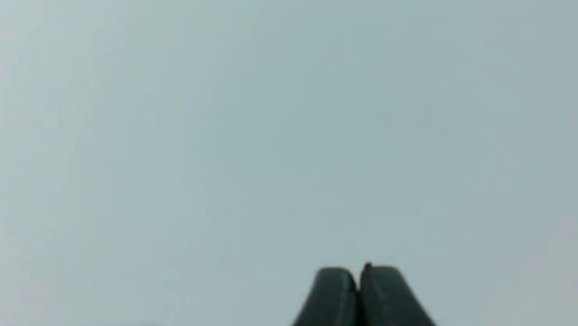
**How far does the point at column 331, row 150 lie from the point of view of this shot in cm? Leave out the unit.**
46.9

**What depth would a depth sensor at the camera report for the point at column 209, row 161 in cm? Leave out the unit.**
47.1

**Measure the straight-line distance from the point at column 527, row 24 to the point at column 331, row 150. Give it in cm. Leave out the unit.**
15.7

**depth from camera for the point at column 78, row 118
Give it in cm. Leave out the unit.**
47.3

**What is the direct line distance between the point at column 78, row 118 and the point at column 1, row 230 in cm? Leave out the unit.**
8.6

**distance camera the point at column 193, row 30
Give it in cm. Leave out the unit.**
47.0

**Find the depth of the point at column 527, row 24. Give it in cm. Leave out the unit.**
46.7

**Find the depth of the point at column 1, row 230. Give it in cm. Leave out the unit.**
47.5

